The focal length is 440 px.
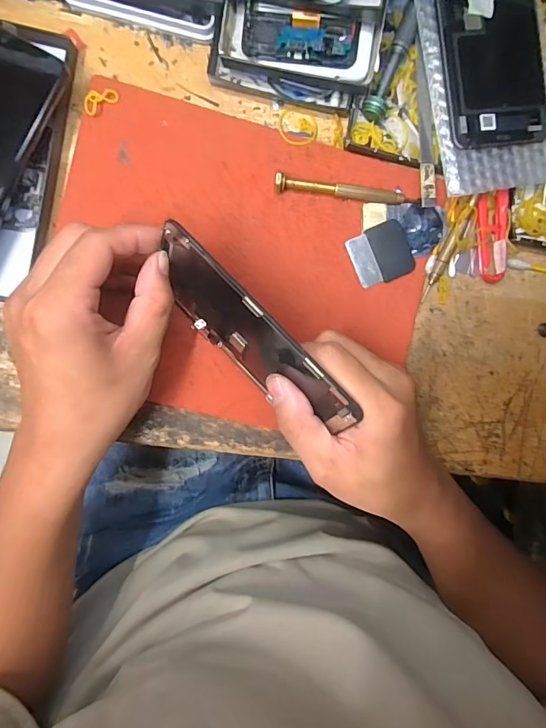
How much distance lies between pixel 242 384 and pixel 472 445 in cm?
17.7

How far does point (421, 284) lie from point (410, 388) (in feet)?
0.32

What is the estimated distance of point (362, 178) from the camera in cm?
29.6

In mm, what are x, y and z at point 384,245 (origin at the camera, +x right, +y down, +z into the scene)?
(79, -84, 299)

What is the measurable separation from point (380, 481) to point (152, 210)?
22.5cm

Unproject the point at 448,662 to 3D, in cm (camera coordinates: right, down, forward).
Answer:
(11.1, 18.6, 28.3)

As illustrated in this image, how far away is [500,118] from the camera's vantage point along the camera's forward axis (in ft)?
0.88

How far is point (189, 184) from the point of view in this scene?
0.30 m

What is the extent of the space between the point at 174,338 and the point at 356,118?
19.8 cm

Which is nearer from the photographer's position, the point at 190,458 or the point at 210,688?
the point at 210,688

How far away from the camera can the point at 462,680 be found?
272 mm

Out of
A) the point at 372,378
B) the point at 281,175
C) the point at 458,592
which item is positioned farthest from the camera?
the point at 458,592

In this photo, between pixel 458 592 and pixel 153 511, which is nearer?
pixel 458 592

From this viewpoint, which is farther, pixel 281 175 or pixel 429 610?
pixel 429 610

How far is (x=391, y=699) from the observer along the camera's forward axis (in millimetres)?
253

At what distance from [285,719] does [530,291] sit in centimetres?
30.7

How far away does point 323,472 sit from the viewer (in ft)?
0.84

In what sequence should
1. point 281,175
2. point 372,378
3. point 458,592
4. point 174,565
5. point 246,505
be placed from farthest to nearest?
1. point 246,505
2. point 174,565
3. point 458,592
4. point 281,175
5. point 372,378

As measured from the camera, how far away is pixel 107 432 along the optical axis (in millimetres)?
253

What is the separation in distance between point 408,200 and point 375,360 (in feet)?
0.40

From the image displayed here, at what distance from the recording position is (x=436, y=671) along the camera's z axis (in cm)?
27.6

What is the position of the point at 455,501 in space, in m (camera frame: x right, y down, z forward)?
(0.120, 0.089, 0.288)

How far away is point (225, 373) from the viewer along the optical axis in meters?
0.31
